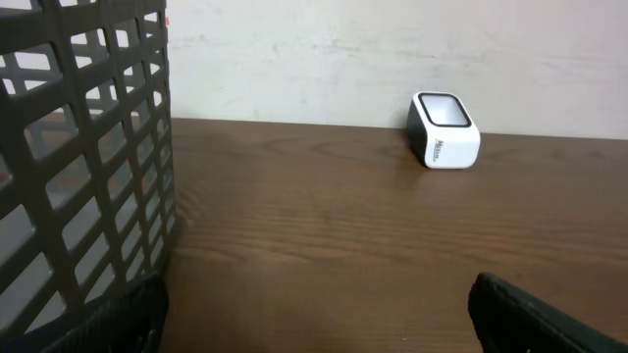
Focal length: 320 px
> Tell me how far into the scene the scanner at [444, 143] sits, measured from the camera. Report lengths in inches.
roughly 19.0in
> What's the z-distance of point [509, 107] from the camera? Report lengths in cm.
roughly 62.4cm
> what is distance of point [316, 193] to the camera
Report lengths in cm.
roughly 42.7cm
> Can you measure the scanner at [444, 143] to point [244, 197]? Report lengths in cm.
roughly 30.4cm
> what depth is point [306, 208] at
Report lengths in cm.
roughly 39.9cm
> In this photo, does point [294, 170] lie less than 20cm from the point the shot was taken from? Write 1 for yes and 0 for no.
0
